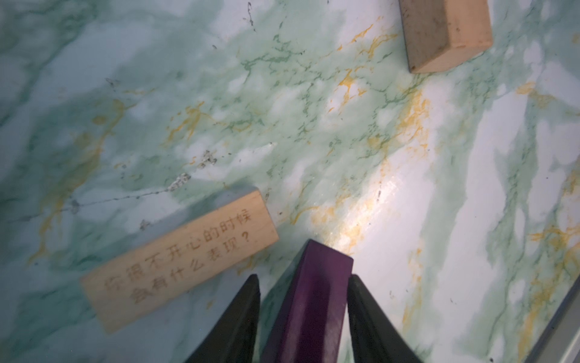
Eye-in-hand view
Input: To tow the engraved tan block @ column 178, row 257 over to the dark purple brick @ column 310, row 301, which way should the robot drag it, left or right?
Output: Right.
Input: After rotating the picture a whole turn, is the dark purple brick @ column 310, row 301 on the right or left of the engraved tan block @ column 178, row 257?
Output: Right.
